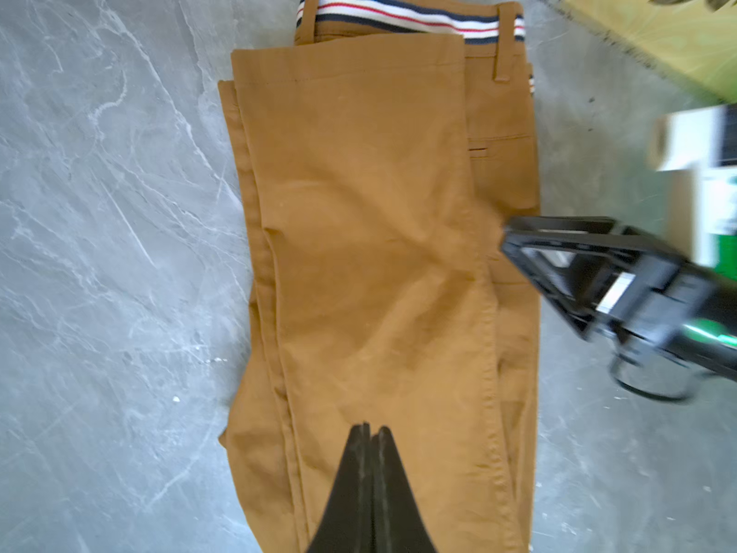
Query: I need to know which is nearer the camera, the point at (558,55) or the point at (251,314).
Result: point at (251,314)
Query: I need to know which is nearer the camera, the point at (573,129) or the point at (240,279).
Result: point at (240,279)
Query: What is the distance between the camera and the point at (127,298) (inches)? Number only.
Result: 9
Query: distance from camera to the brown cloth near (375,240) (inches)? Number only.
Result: 10
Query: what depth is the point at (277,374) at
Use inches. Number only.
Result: 9
